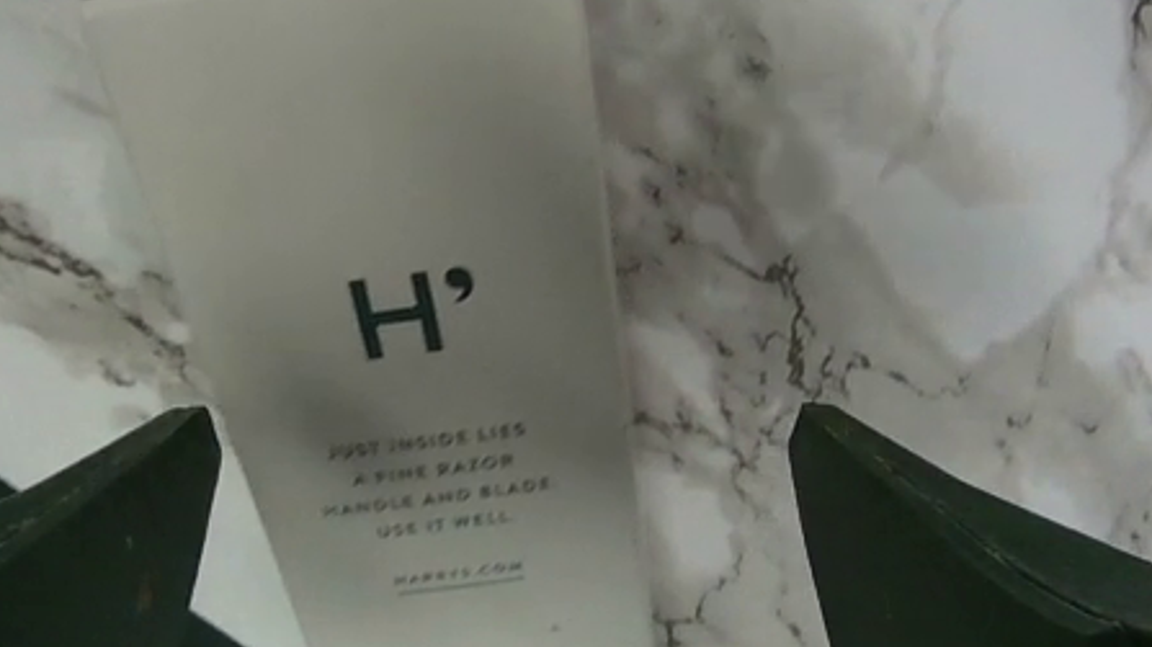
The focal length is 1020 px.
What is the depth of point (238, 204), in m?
0.123
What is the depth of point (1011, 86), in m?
0.152
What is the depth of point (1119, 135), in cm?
15.6
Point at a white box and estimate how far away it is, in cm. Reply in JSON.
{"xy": [354, 96], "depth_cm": 11.6}
